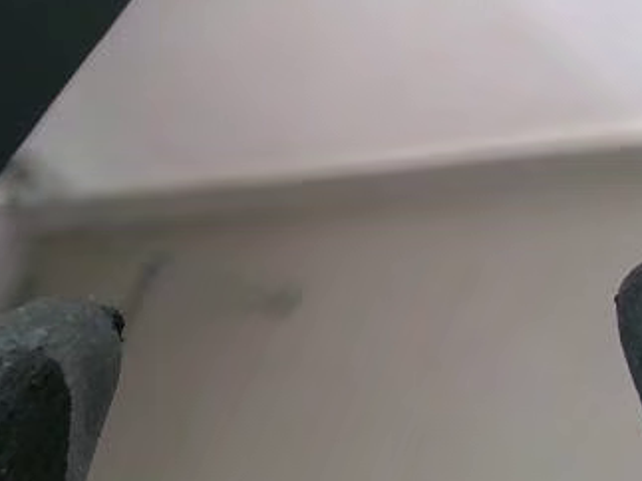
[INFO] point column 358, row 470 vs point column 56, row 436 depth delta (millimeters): 827
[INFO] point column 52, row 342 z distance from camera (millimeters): 80
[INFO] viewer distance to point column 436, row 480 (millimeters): 877
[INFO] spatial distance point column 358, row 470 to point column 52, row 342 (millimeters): 864
